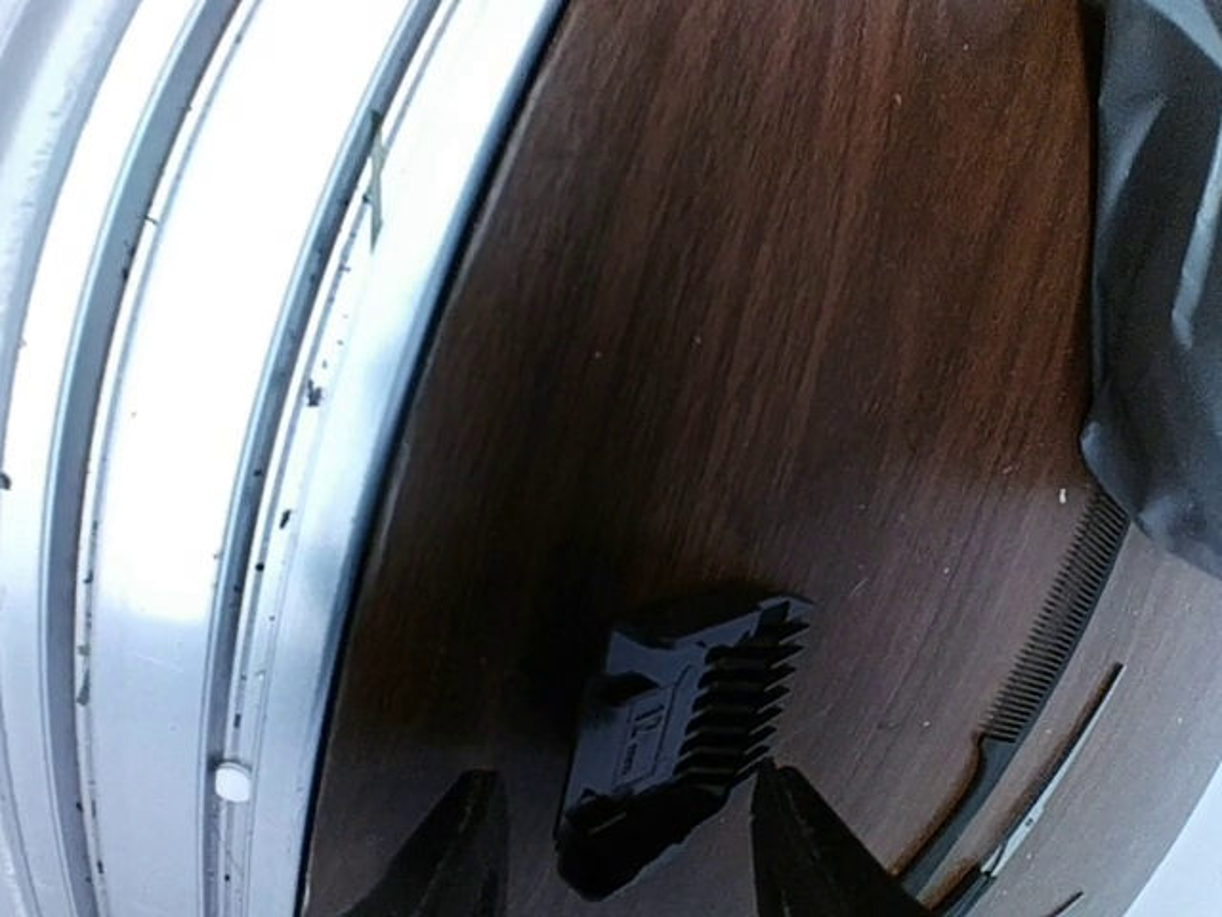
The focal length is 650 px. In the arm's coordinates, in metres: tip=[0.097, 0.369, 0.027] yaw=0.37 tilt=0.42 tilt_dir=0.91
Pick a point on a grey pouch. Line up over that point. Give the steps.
Grey pouch: at (1152, 438)
Where the gripper would land: (630, 800)
Offset right in the picture ≈ 0.132 m
Offset up in the picture ≈ 0.049 m
Picture right, in the arm's axes = (cos(yaw), sin(yaw)) = (cos(0.37), sin(0.37)) = (0.932, 0.362)
Picture up, in the arm's axes = (-sin(yaw), cos(yaw)) = (-0.362, 0.932)
Move = offset right × picture right + offset up × picture up = 0.132 × (0.932, 0.362) + 0.049 × (-0.362, 0.932) = (0.105, 0.093) m
Goal = tip + move = (0.097, 0.369) + (0.105, 0.093) = (0.202, 0.462) m
Length of the move = √(0.105² + 0.093²) = 0.140 m
Lined up already (within 0.02 m)? 0.140 ≥ 0.02, so no
